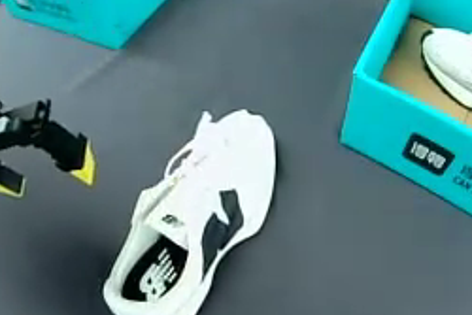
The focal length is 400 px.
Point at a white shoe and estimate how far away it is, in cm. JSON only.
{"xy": [212, 198], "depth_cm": 42.0}
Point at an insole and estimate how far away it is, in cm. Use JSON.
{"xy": [157, 270], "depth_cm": 43.8}
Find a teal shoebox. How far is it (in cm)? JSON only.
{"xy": [106, 10], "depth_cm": 56.7}
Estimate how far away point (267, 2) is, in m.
0.621
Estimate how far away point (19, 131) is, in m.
0.248
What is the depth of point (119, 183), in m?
0.540
